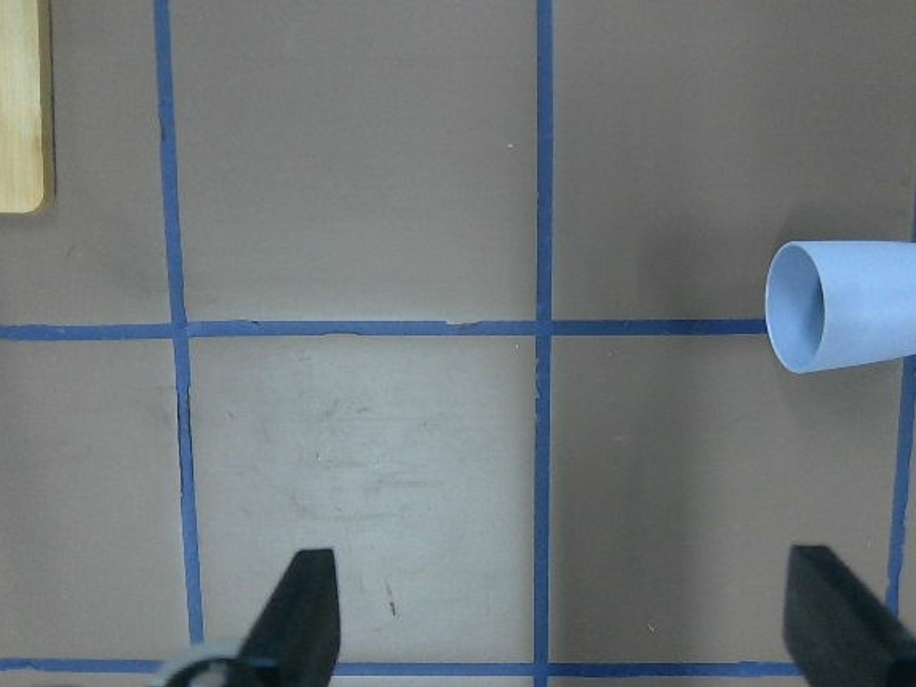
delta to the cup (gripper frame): Right by 16.9 cm, up by 2.8 cm, forward by 26.5 cm
